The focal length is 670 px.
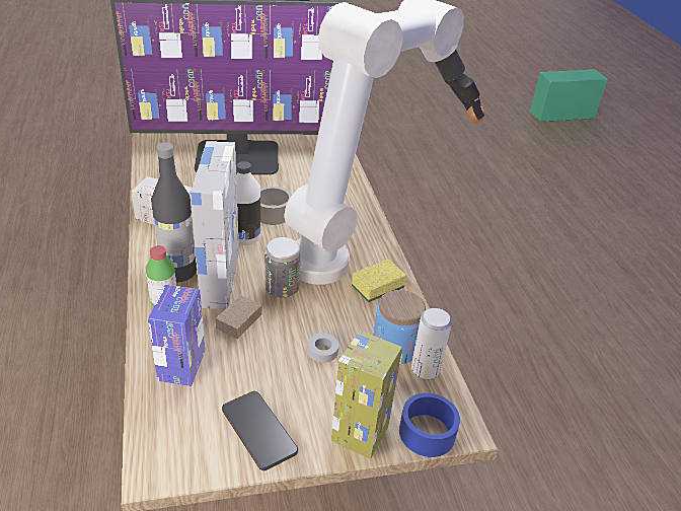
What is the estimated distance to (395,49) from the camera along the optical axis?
1.20 m

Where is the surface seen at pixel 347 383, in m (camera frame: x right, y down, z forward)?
(0.010, 0.192, 1.004)

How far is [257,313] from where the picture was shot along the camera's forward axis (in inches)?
51.48

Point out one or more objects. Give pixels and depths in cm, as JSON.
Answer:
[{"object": "box", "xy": [238, 316], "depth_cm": 127.7}, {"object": "bottle", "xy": [173, 216], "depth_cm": 128.1}]

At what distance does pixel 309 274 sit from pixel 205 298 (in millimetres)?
222

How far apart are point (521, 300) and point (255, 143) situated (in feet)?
3.82

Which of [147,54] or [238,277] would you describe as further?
[147,54]

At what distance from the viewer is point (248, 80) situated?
5.412 ft

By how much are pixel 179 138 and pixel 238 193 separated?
536mm

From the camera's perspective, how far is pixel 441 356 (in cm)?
119.1

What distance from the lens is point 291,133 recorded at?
1752mm

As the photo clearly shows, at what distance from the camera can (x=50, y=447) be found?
1.82 meters

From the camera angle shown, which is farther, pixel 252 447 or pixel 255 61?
pixel 255 61

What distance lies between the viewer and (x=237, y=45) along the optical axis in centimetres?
159.1

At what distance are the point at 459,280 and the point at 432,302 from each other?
6.85 inches

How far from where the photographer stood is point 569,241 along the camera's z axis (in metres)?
2.74

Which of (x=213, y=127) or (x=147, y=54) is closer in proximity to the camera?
(x=147, y=54)

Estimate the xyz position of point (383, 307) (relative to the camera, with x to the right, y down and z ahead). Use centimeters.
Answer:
(7.6, 9.3, 119.8)
